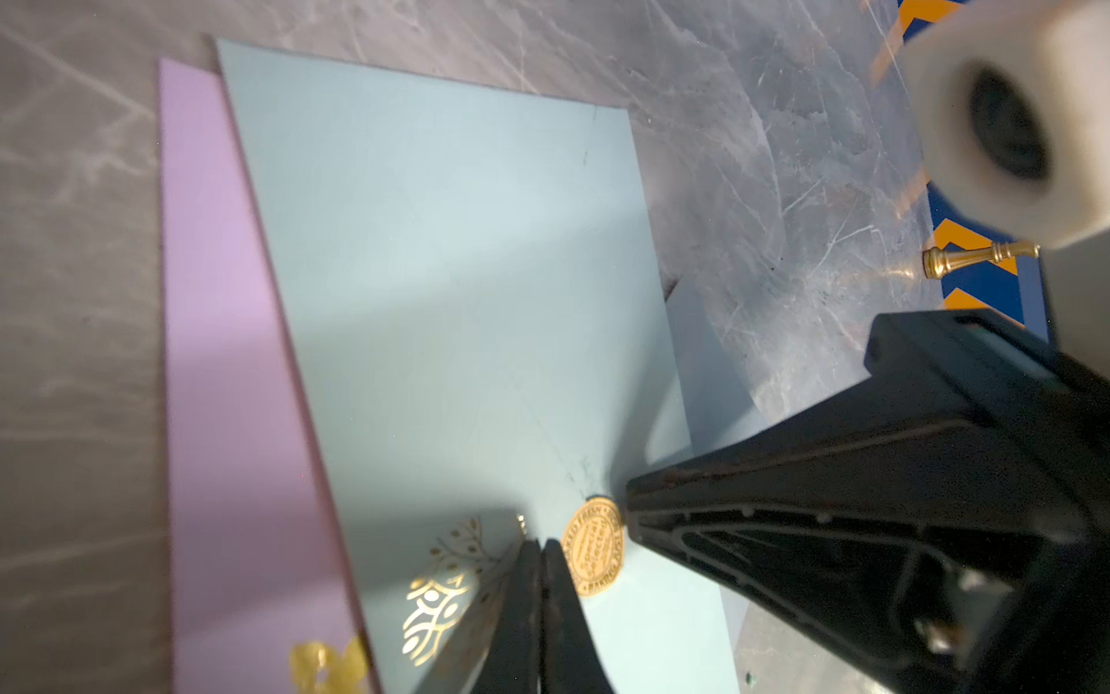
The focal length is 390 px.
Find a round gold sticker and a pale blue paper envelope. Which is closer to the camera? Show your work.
Round gold sticker: pixel (591, 538), depth ~ 11.2 cm
Pale blue paper envelope: pixel (452, 208), depth ~ 9.0 cm
Compare the depths: 9.0 < 11.2
Answer: pale blue paper envelope
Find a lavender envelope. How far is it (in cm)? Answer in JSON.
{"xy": [263, 615], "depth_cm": 6.7}
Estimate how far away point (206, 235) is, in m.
0.066
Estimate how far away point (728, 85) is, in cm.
17.9
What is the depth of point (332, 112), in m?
0.078
